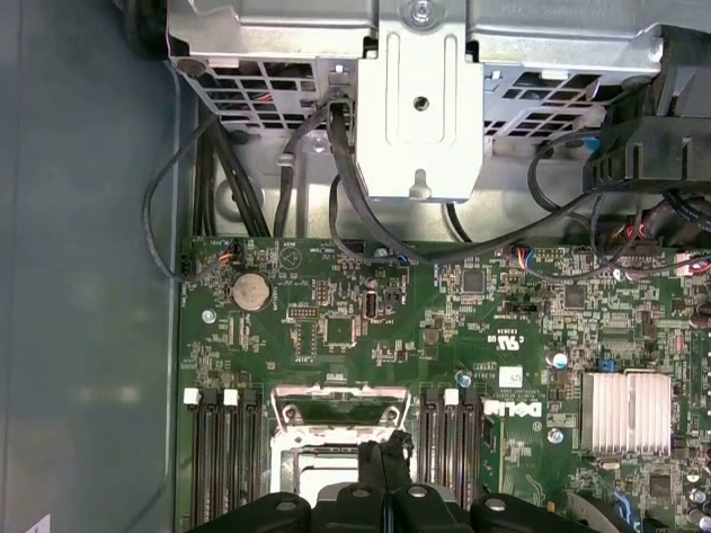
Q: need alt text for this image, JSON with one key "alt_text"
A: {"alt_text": "Wrist camera view of a black gripper over a green Dell motherboard inside a computer chassis, with dark cables running across the top of the board"}
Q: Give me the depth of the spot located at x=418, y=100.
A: Maybe 173 mm.
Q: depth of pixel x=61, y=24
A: It's 146 mm away.
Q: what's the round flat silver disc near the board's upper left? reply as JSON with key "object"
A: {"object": "coin cell battery"}
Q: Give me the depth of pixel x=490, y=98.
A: Roughly 207 mm.
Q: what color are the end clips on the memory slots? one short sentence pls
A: The visible clips at the ends of the memory slots are white and black.
